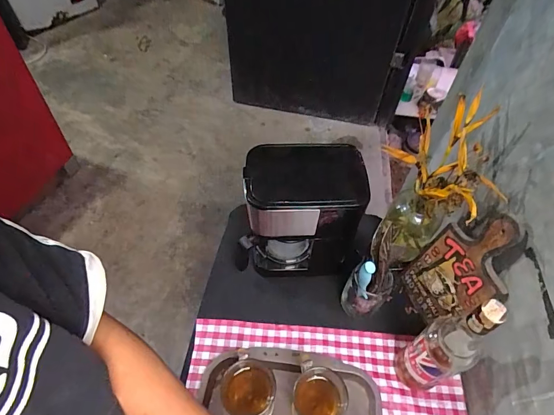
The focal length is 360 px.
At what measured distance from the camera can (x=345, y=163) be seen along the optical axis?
2.080 ft

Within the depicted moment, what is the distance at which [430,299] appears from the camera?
2.212ft

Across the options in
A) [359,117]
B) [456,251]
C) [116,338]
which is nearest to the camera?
[116,338]

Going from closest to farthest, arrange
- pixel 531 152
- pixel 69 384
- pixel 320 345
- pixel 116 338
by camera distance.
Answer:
pixel 69 384 → pixel 116 338 → pixel 531 152 → pixel 320 345

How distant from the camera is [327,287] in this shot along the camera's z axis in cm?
73.2

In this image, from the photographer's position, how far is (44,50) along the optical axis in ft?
6.96

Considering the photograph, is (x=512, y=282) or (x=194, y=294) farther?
(x=194, y=294)

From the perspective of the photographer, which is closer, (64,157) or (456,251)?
(456,251)

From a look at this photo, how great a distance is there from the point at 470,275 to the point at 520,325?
0.10 meters

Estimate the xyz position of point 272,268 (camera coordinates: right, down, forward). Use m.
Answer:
(-0.008, 0.123, 0.730)

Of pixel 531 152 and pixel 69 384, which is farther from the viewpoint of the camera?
pixel 531 152

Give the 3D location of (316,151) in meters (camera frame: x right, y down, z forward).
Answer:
(0.071, -0.100, 0.632)

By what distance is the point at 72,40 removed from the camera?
234.5cm

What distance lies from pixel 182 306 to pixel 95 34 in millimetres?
1827

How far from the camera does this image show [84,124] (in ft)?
6.50

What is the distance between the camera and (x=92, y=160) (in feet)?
6.04

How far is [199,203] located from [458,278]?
138.8cm

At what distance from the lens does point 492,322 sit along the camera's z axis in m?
0.40

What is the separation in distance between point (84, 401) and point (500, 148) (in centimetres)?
68.4

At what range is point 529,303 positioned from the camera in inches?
19.13

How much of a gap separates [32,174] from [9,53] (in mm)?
488

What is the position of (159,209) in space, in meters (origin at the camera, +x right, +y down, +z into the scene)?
(-0.554, 0.010, 1.747)

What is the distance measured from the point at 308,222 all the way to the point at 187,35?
2295 mm
